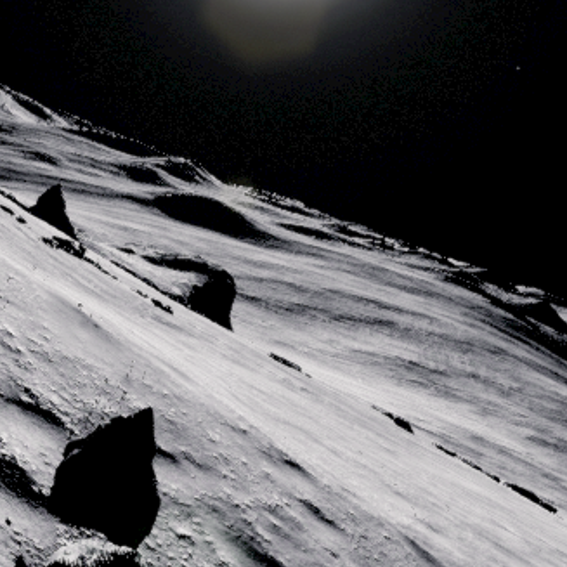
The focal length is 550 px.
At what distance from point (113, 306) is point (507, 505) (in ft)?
40.9

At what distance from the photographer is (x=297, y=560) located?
17.5 feet

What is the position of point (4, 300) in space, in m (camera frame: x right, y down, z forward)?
(-3.19, 0.20, 6.00)

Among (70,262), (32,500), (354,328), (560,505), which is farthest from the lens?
(354,328)

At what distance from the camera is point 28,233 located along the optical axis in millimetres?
17287

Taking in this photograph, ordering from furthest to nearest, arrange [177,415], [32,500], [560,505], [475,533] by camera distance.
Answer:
[560,505], [475,533], [177,415], [32,500]

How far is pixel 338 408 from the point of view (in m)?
18.8

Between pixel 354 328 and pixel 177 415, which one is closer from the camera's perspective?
pixel 177 415

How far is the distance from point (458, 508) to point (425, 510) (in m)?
2.43

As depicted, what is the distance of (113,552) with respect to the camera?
3.37 m

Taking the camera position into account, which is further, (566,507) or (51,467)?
(566,507)

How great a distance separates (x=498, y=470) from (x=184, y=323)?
21.6 metres

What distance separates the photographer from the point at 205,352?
15.2 m

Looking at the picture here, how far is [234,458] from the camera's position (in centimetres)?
653

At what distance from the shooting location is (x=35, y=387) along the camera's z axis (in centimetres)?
475

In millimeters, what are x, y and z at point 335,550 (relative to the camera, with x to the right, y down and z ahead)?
(522, 2911, 6174)

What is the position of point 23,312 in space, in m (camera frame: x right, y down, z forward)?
(-3.00, 0.34, 6.06)

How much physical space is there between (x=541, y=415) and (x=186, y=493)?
6489cm

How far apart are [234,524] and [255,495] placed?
91cm

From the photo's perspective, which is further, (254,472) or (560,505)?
(560,505)

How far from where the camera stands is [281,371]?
2082cm

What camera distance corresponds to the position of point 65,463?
10.5 feet

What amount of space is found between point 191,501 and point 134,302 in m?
12.4
